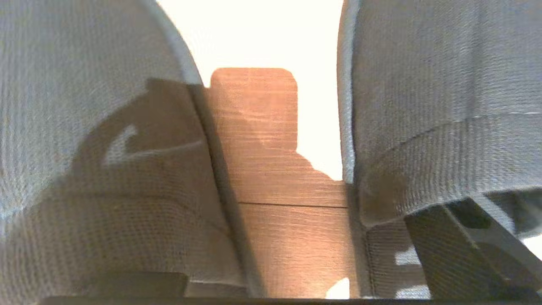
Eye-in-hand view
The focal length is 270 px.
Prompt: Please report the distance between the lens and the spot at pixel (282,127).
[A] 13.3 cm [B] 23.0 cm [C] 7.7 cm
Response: A

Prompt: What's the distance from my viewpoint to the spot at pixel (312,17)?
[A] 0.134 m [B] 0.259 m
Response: A

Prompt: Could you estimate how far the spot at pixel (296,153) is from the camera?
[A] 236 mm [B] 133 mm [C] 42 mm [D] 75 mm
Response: B

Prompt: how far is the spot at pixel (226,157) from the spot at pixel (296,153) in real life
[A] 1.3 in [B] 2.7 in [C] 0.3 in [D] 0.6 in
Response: A

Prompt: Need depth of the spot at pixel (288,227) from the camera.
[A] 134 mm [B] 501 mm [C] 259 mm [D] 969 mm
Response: A

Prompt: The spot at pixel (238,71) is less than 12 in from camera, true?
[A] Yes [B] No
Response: A

